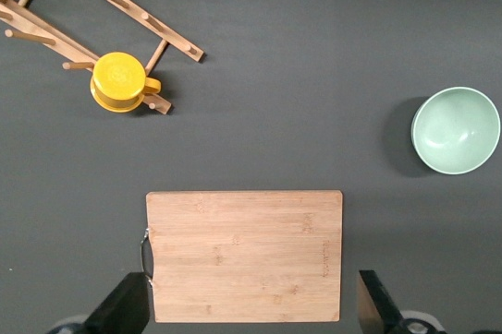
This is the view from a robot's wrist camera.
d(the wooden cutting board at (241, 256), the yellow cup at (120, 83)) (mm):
340
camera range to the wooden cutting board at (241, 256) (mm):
620
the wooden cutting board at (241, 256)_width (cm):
32.4
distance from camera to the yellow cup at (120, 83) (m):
0.483
